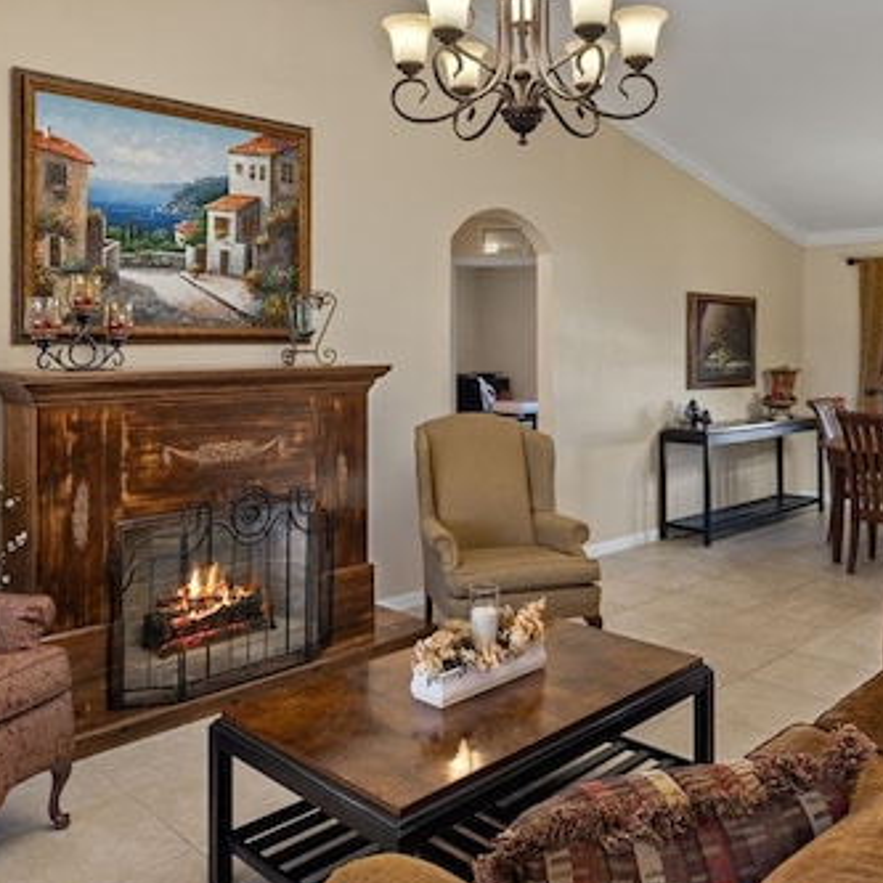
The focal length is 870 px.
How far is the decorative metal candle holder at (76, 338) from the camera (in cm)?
329.6
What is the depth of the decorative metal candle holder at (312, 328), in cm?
402.3
